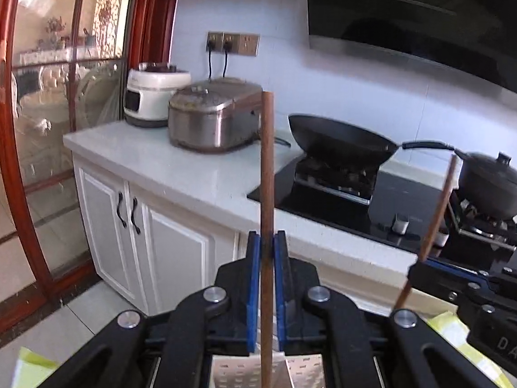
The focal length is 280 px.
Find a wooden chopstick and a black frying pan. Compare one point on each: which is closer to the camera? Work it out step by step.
Wooden chopstick: pixel (269, 147), depth ≈ 12.9 cm
Black frying pan: pixel (334, 142), depth ≈ 62.1 cm
Comparison: 12.9 < 62.1
Closer: wooden chopstick
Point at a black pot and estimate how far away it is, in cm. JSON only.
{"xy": [492, 185], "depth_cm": 51.3}
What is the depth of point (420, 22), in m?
0.64
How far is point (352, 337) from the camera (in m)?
0.06
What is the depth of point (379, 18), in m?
0.70
